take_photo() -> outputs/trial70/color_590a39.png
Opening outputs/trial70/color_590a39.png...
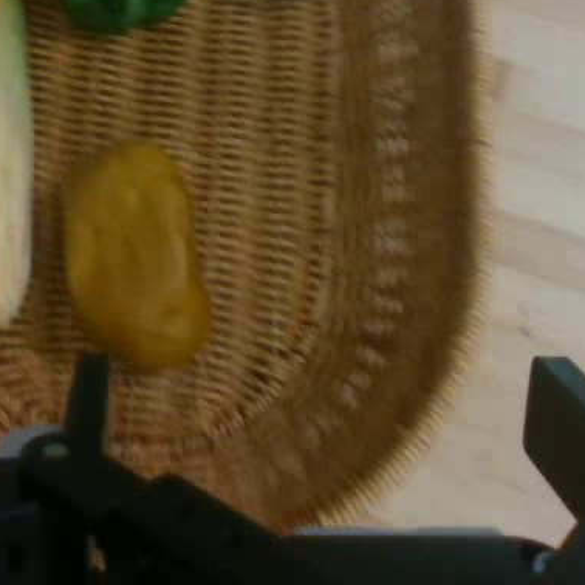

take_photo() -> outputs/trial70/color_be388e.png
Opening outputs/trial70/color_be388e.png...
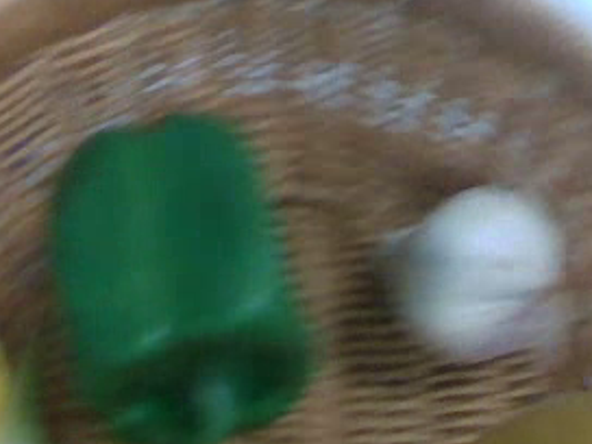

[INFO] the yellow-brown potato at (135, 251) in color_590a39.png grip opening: 0.052 meters
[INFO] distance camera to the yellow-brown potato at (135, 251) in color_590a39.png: 0.361 meters
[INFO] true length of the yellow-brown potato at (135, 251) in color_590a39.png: 0.090 meters
